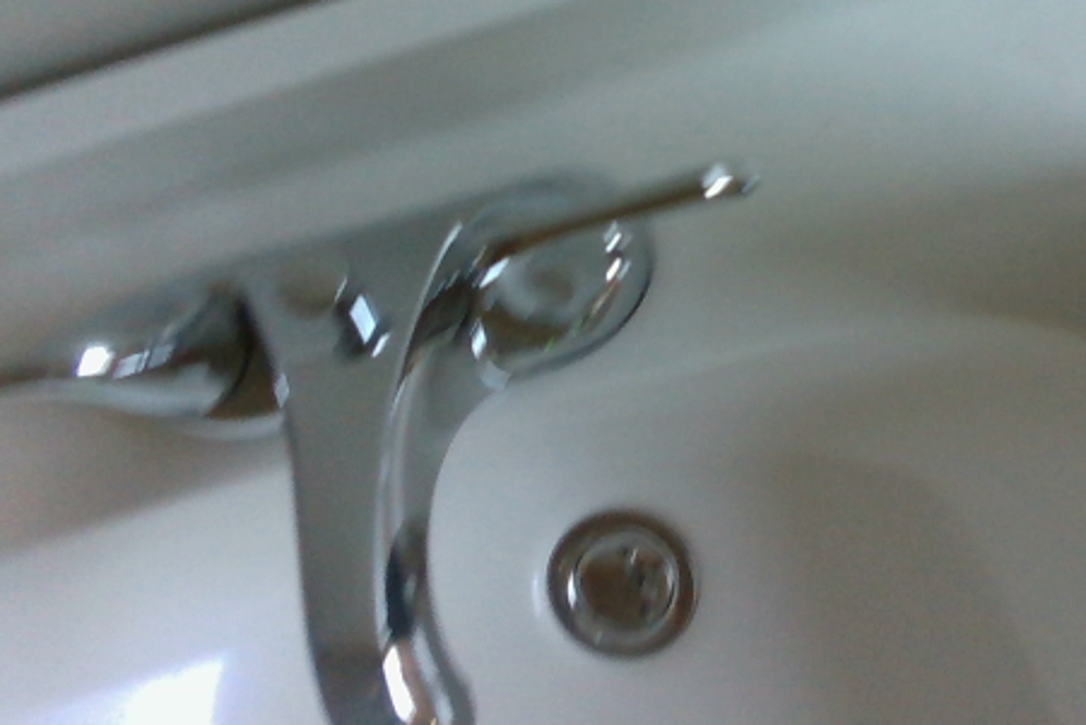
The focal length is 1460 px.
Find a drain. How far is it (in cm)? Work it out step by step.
Location: (617, 579)
Edges: (547, 584), (694, 584)
Span in the image = 694 - 547 = 147 px
True span ≈ 4.1 cm
Depth = focal length * true span / span in the image = 1460 * 4.1 / 147 = 40.7 cm
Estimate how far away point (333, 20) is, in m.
0.33
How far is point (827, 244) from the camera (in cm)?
38.8
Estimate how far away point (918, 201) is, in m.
0.39
